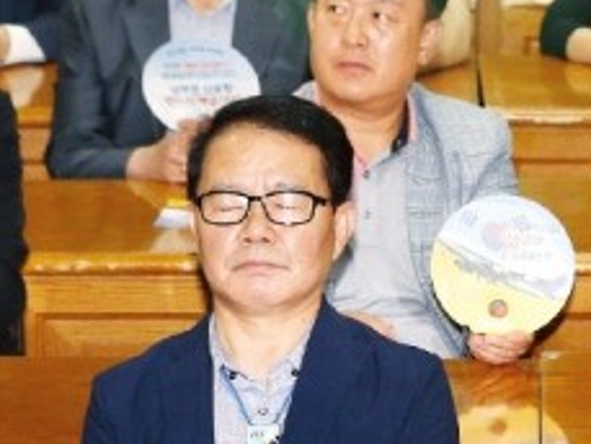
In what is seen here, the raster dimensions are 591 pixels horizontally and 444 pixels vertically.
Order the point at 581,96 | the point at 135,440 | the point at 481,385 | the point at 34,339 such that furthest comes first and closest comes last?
the point at 581,96 → the point at 34,339 → the point at 481,385 → the point at 135,440

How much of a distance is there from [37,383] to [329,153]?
2.23 feet

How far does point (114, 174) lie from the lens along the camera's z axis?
16.3ft

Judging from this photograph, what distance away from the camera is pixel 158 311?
4372 mm

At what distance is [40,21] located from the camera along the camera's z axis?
18.8 feet

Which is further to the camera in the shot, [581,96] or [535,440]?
[581,96]

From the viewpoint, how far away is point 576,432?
11.6ft

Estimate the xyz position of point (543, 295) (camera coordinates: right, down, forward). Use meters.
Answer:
(0.35, 0.10, 3.78)

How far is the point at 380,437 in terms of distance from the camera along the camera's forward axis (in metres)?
3.16

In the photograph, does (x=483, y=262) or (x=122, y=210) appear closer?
(x=483, y=262)

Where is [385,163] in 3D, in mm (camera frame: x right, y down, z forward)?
(141, -91, 4219)

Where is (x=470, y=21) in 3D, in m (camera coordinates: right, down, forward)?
(0.38, -0.44, 5.91)

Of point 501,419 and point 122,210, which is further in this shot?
point 122,210

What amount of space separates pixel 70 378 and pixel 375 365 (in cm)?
71

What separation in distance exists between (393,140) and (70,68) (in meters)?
1.11

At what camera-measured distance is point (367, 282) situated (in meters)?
4.18

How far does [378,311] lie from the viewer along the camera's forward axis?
416 centimetres

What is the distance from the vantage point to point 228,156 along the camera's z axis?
10.8 ft

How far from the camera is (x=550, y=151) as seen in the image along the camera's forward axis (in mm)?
5325

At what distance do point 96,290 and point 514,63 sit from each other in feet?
5.44

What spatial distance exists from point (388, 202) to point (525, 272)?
460mm

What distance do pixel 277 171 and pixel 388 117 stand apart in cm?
100

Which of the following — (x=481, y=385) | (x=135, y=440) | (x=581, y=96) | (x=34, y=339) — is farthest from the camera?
(x=581, y=96)
